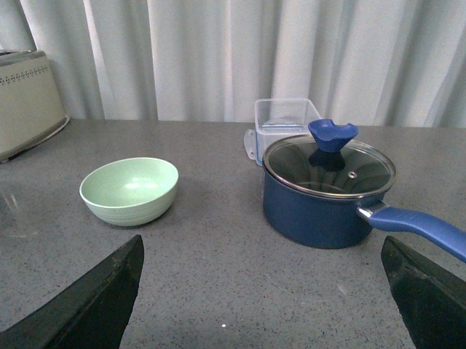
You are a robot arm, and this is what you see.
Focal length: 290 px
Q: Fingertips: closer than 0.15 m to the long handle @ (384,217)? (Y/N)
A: N
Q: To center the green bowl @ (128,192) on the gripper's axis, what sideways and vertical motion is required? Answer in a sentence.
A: To center the green bowl @ (128,192) on the tool axis, the gripper moves 0.176 m left and 0.181 m down.
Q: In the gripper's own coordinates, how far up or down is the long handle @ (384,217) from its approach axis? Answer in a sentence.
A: The up/down offset of the long handle @ (384,217) from the tool axis, in the gripper's frame, is 0.117 m down.
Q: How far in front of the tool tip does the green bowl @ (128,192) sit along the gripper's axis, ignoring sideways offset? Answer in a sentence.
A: In the gripper's forward direction, the gap from the tips to the green bowl @ (128,192) measures 0.311 m.
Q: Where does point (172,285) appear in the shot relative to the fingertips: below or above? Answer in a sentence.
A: In the shot, point (172,285) is below the fingertips.
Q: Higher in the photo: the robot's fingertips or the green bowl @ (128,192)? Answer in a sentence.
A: The green bowl @ (128,192) is higher in the photo.
